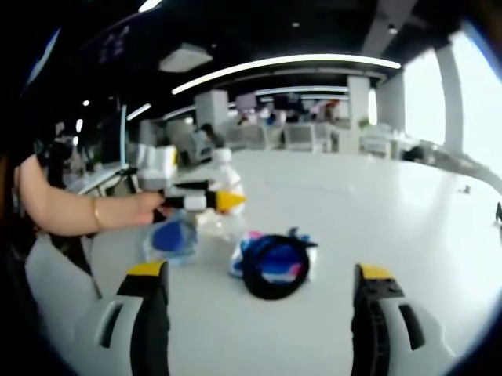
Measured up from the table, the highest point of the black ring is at four centimetres.
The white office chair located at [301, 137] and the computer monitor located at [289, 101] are one hundred twenty-six centimetres apart.
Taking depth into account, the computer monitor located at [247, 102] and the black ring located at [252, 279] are three hundred sixty centimetres apart.
